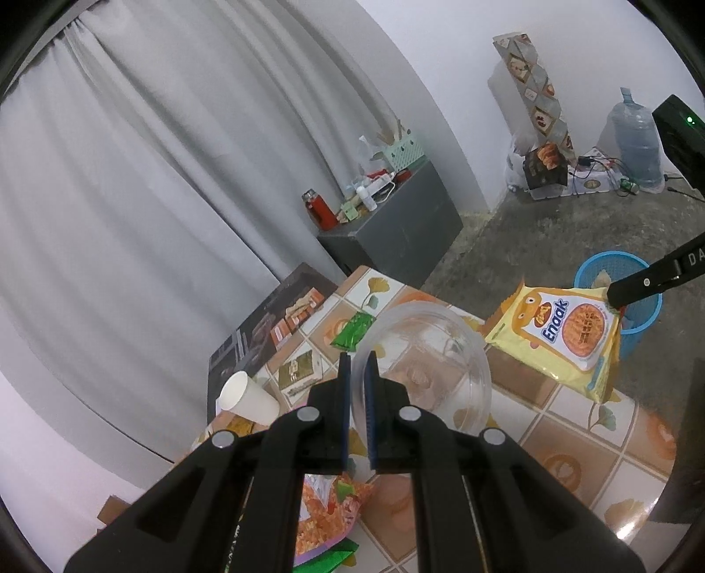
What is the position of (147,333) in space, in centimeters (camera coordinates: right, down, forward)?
(-86.4, 14.8, 89.7)

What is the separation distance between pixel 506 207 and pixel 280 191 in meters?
1.099

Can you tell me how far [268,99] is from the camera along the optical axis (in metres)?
0.955

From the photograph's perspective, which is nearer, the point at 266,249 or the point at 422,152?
the point at 266,249

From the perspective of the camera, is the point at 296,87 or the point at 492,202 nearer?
the point at 296,87

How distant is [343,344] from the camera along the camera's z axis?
0.414m

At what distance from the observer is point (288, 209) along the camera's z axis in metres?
1.040

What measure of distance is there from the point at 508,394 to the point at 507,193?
1.417 metres

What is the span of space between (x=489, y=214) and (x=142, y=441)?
212.6 centimetres

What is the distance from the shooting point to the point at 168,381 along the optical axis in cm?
97.0

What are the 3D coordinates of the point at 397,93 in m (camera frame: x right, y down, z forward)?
(0.208, -0.960, 0.999)

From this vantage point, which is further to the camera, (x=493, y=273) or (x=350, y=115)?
(x=350, y=115)

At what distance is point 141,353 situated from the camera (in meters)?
0.890

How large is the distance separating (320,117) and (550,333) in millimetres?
1342

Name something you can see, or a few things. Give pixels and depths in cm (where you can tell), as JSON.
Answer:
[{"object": "white paper cup", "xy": [247, 399], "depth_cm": 37.0}, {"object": "tiled table", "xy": [573, 437]}, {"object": "small box", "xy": [298, 375], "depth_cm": 41.0}, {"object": "green wrapper", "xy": [353, 331], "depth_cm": 41.7}, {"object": "grey cabinet", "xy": [397, 228], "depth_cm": 104.7}, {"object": "water jug", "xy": [635, 140]}]

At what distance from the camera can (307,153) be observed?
1.139m

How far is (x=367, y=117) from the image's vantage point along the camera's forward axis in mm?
1219

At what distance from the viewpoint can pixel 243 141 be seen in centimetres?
92.5
